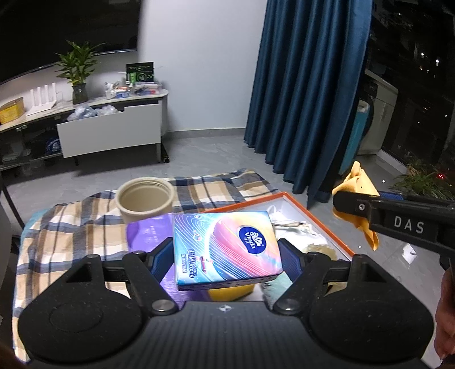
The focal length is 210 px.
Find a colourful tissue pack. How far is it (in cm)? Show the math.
Location: (225, 250)
Edge pixels: (173, 253), (278, 245)
Size in pixels = √((278 - 173)² + (253 - 245)²) = 105 px
Physical size ≈ 6.9 cm
Distance = focal length × physical size / size in pixels = 210 × 6.9 / 105 = 13.8 cm
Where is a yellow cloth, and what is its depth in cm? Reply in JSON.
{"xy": [357, 181], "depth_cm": 15.7}
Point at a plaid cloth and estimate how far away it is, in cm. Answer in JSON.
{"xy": [65, 230], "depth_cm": 31.5}
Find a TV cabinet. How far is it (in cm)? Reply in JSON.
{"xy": [111, 133], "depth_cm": 100.5}
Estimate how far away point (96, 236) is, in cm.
33.0
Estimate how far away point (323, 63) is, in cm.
85.2
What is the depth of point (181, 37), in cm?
119.5
